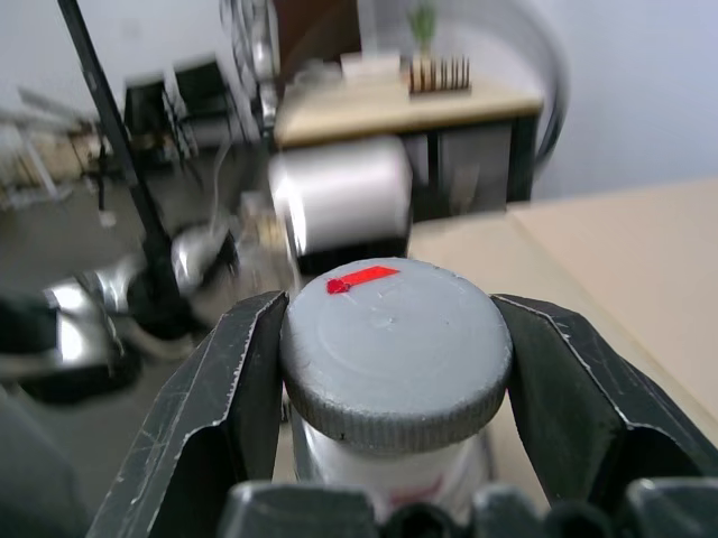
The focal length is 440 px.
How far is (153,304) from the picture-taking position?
0.261m

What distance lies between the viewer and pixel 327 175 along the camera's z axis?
135 mm

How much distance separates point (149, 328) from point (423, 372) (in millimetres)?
231

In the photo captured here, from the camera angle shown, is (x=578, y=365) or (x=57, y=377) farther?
(x=57, y=377)

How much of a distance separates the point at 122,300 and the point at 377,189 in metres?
0.205

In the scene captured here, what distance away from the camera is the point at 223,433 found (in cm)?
6.0

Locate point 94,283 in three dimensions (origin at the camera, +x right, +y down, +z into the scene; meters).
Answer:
(-0.166, 0.009, 0.283)

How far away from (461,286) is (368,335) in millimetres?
27

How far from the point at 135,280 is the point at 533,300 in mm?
247

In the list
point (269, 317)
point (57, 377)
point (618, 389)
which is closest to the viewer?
point (618, 389)

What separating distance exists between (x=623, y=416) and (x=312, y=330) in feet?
0.179

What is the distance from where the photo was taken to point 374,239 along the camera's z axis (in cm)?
14.4

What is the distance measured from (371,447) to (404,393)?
0.035ft

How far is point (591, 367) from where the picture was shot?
0.216 ft

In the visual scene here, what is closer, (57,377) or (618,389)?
(618,389)

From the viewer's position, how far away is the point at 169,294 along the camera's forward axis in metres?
0.259

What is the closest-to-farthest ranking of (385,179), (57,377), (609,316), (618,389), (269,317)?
(618,389) < (269,317) < (385,179) < (57,377) < (609,316)

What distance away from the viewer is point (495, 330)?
0.088m

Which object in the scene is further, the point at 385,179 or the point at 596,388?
the point at 385,179

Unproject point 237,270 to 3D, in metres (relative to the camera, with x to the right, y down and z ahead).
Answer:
(-0.064, 0.001, 0.246)

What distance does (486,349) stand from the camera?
8.4 cm

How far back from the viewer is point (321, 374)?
0.080 meters

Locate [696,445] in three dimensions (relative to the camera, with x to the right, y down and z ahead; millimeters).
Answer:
(46, 24, 59)
